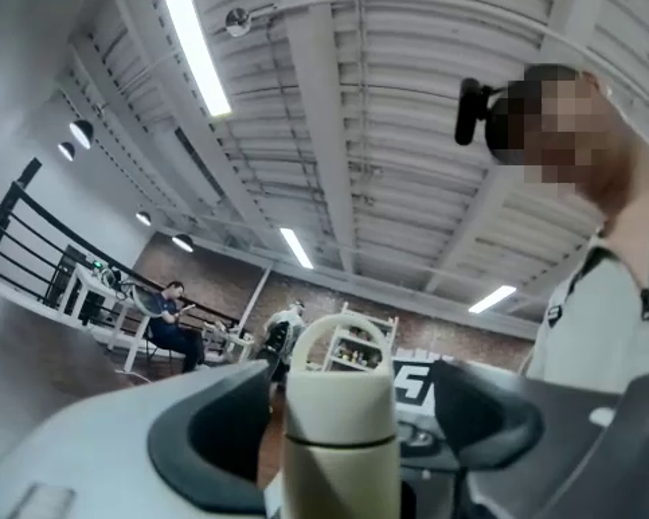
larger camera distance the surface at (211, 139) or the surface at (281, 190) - The surface at (281, 190)
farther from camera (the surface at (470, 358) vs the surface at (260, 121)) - The surface at (470, 358)
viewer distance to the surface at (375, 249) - 11.2 feet
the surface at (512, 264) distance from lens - 7.3 feet
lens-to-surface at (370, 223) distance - 9.4 feet
